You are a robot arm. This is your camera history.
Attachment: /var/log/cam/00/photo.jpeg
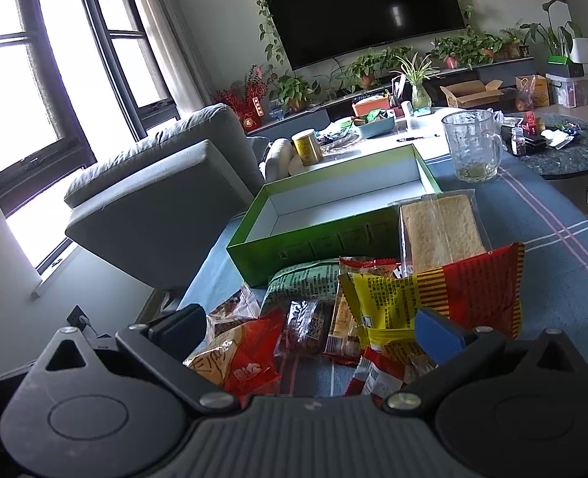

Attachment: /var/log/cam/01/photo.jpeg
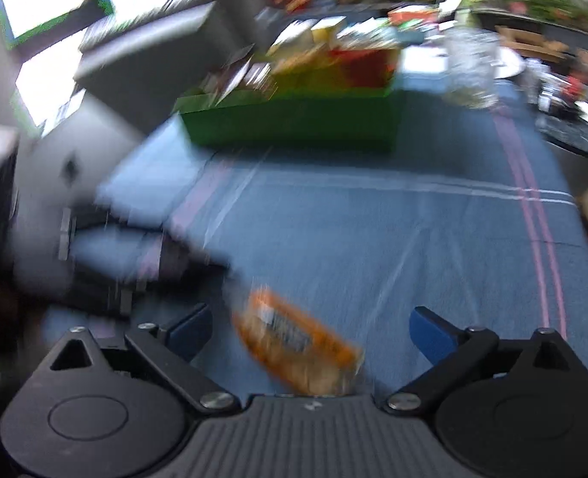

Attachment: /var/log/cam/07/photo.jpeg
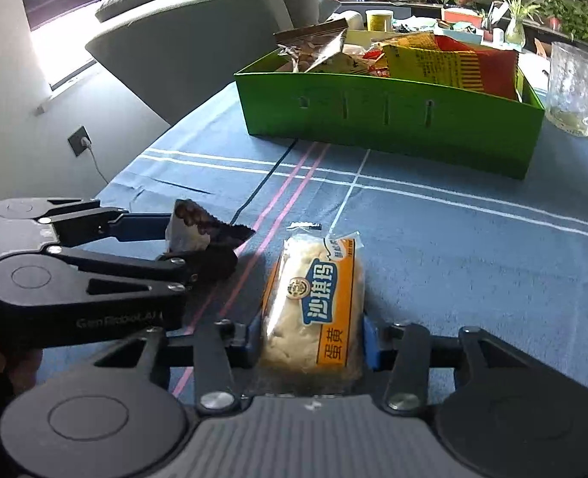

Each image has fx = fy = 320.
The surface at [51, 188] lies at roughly three feet from the camera.
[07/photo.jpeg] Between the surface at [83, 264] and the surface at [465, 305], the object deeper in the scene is the surface at [465, 305].
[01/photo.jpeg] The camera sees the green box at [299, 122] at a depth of one foot.
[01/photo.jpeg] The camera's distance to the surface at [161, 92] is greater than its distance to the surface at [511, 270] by two feet.
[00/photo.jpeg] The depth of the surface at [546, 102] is six feet.
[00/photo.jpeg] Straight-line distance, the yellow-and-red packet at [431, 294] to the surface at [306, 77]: nine feet.
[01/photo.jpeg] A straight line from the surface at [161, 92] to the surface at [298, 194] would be two feet long.
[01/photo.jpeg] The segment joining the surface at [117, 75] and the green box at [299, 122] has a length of two feet.
